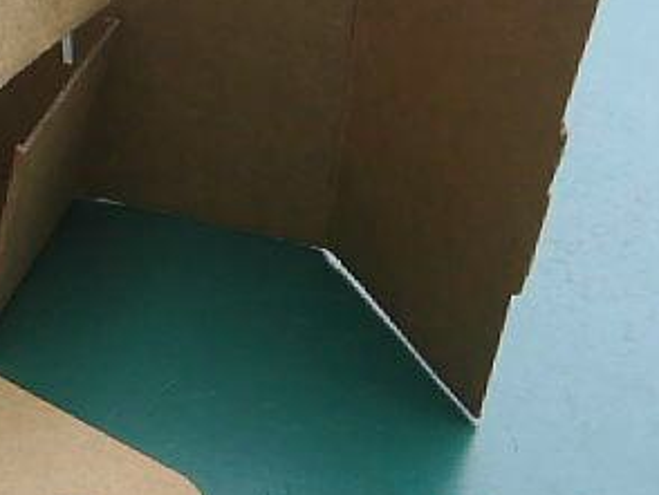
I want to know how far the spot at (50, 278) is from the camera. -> 39.2 centimeters
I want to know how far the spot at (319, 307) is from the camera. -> 39.9 centimeters
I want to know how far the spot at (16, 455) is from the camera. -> 32.8 centimeters
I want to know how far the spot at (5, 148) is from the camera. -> 41.3 centimeters
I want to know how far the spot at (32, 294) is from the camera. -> 38.5 centimeters
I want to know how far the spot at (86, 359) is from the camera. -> 36.3 centimeters
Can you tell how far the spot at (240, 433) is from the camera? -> 34.8 centimeters
